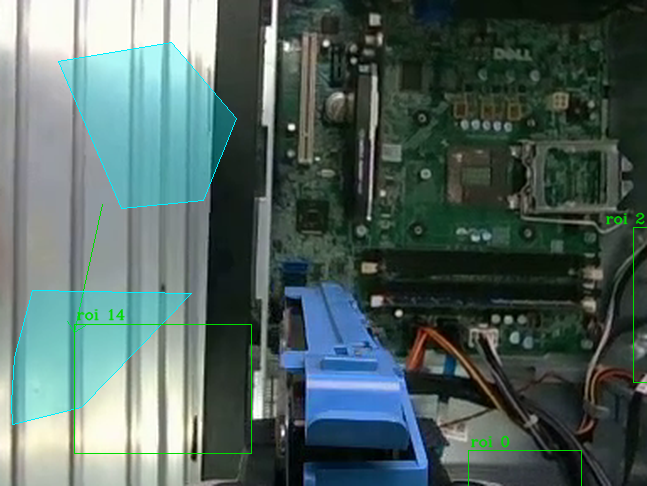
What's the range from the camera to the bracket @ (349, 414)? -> 12.1 centimetres
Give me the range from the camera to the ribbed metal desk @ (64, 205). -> 45.4 centimetres
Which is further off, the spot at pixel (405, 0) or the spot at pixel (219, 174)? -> the spot at pixel (405, 0)
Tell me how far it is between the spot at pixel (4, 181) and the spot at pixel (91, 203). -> 6.3 centimetres
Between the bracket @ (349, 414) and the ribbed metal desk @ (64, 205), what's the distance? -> 38.4 centimetres
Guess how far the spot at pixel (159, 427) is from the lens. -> 46.7 centimetres
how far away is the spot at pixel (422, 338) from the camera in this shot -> 42.4 centimetres
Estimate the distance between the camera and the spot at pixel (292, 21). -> 43.9 centimetres
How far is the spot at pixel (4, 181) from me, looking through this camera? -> 45.0 centimetres
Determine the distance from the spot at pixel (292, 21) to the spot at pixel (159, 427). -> 29.2 centimetres
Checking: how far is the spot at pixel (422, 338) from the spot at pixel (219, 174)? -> 19.5 centimetres
